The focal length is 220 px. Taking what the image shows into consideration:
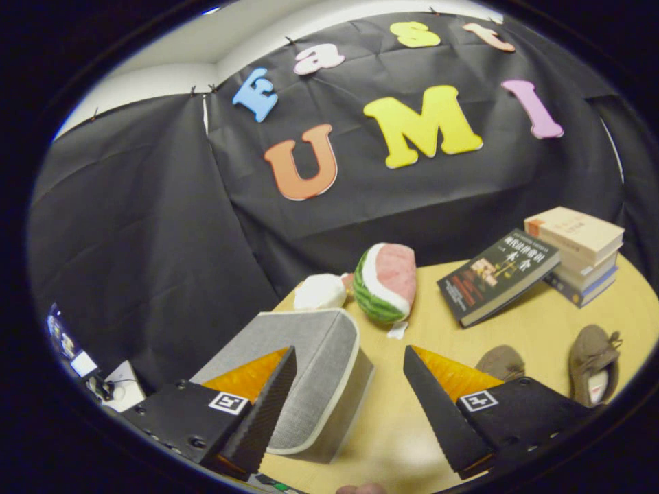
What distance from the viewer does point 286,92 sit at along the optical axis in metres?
0.75

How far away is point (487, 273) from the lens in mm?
391

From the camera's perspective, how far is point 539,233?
36.0 centimetres

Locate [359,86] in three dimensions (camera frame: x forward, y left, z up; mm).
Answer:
(618, -85, 710)

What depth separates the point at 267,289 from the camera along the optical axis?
1.10 meters

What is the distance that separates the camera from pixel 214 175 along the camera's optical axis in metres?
0.95

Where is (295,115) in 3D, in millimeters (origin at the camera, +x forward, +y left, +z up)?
(785, 167, 647)

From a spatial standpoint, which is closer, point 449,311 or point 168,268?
point 449,311

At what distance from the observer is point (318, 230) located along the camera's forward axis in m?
0.89

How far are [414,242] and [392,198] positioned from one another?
19.5 cm

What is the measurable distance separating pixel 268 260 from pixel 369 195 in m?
0.62

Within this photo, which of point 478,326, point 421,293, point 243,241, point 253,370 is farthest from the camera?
point 243,241

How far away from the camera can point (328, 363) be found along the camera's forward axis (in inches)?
9.22

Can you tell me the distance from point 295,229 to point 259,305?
1.602 feet

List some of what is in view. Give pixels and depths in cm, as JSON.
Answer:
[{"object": "wooden table", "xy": [528, 329], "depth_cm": 25.4}, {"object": "white plush", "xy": [321, 291], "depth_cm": 56.4}, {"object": "grey fabric storage box", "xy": [312, 367], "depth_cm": 21.3}, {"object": "dark book", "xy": [498, 274], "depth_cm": 36.3}, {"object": "watermelon-slice plush", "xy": [386, 280], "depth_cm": 45.3}]

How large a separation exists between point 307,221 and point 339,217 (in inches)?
5.83

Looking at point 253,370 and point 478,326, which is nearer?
point 253,370

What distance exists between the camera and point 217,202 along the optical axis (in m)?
0.96
